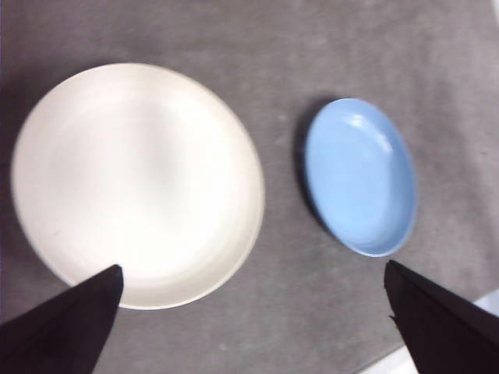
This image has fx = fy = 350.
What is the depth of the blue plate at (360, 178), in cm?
45.0
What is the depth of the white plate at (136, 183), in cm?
27.7
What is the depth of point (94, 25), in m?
0.313
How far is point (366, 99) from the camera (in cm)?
51.9
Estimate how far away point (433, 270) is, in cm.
53.3
